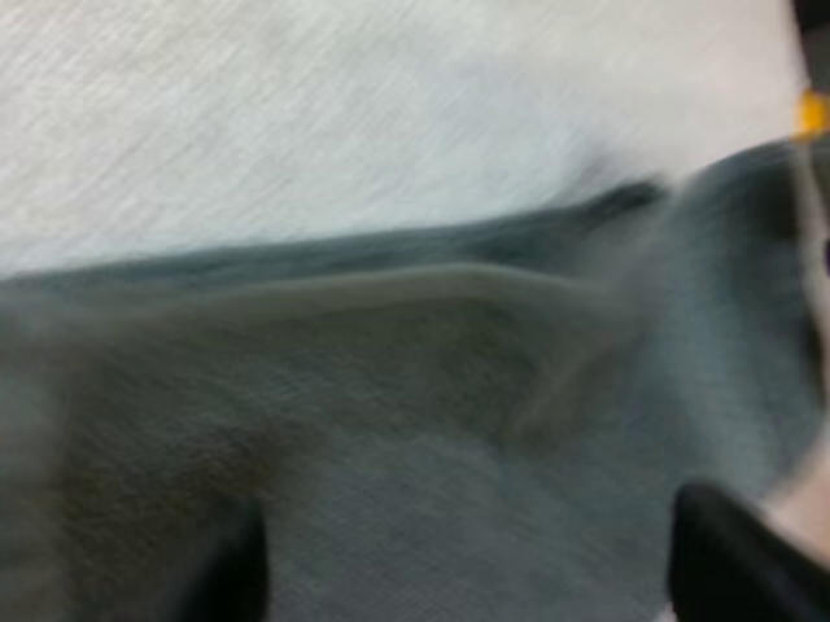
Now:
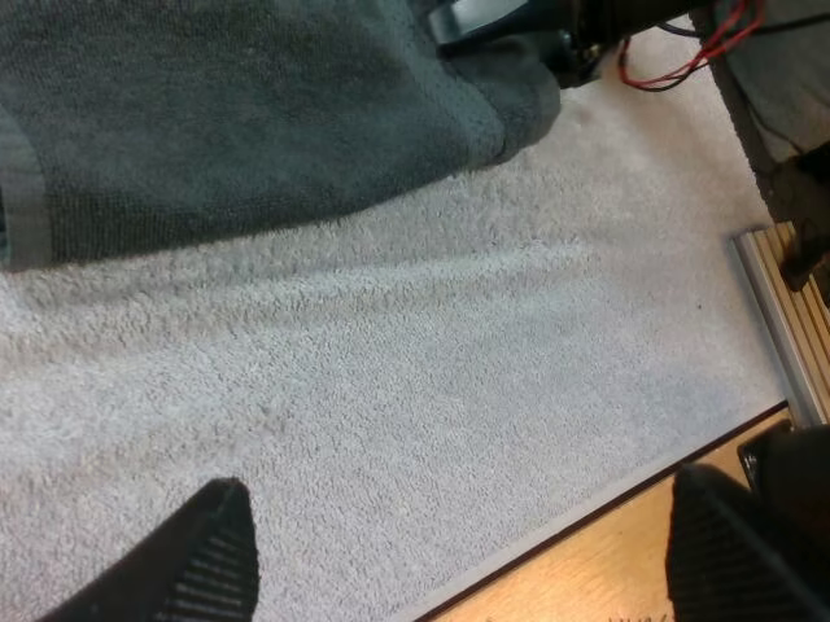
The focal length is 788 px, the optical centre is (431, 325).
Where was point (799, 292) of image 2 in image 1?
out of view
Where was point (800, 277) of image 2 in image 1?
out of view
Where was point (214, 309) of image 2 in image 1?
out of view
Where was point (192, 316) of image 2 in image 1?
out of view
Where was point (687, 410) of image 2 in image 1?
out of view
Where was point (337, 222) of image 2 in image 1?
out of view
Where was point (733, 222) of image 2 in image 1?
out of view
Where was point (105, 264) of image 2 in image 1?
out of view
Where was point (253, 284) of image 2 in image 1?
out of view
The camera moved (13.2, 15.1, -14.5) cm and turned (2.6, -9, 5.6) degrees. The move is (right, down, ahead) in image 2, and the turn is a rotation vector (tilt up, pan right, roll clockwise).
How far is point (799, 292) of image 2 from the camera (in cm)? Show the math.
In image 1: out of view, so can't triangulate
Depth ~ 59.9 cm
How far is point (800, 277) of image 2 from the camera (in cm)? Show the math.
In image 1: out of view, so can't triangulate
Depth ~ 59.5 cm
